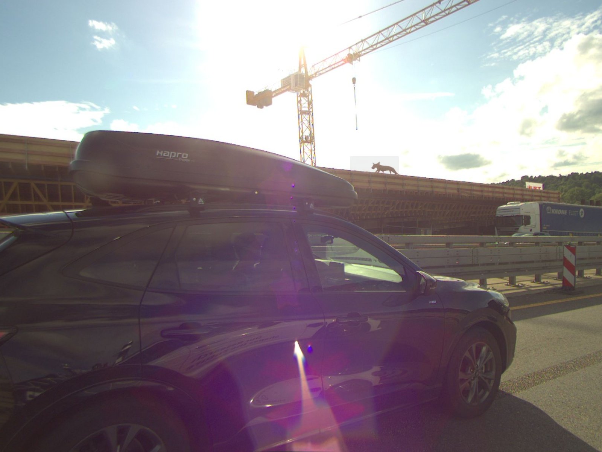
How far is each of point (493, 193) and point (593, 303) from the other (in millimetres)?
32697

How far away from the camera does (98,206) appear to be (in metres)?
1.93

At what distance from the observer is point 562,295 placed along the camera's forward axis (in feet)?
31.0

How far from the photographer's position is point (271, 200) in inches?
98.2

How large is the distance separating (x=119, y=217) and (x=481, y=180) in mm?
39609

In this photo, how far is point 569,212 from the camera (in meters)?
33.6

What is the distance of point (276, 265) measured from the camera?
2587 millimetres

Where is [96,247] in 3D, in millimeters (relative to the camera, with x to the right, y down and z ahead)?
(-996, 99, 1782)

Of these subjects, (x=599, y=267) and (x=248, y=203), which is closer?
(x=248, y=203)

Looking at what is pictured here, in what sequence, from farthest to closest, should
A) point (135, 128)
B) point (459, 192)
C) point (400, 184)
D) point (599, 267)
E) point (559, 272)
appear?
point (459, 192) → point (400, 184) → point (599, 267) → point (559, 272) → point (135, 128)

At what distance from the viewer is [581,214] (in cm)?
3465

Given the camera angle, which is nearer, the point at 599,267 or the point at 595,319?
the point at 595,319

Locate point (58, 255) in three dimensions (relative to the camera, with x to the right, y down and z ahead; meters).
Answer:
(-1.11, 0.13, 1.68)

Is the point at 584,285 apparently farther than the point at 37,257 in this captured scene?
Yes

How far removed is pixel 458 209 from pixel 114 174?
4019 centimetres

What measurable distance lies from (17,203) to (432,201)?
39.0 meters

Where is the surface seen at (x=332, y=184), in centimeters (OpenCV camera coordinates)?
(221, -291, 2678)

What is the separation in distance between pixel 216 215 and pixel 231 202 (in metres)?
0.32

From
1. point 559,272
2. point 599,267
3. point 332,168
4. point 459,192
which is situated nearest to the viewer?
point 559,272

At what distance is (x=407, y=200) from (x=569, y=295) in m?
25.1

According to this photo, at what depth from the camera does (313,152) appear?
195 feet

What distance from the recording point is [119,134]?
6.90 ft

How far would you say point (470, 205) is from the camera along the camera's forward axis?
129 feet
